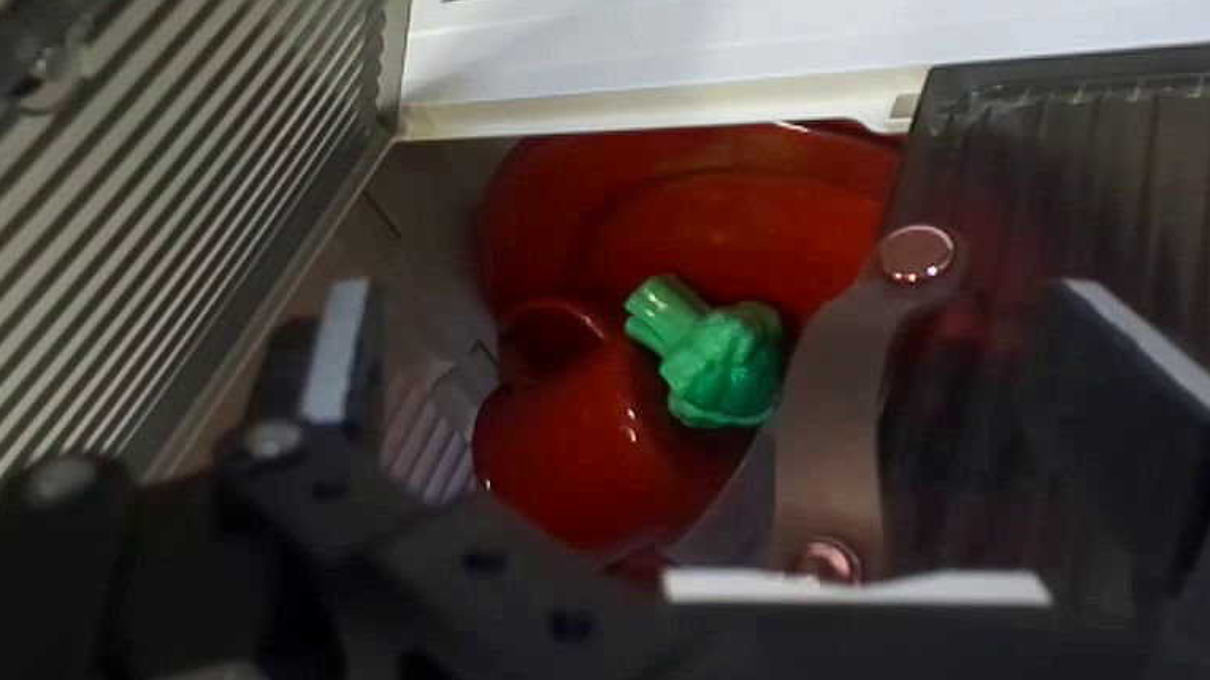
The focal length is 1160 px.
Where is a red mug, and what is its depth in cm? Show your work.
Location: (585, 458)
Edges: (500, 370), (696, 517)
Apparent size = √((696 − 500)² + (517 − 370)²) = 245 px
True size ≈ 10.3 cm
Distance = focal length × true size / apparent size = 1160 × 10.3 / 245 = 48.8 cm
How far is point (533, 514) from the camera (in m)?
0.460
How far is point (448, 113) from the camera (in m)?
0.386
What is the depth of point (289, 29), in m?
0.294
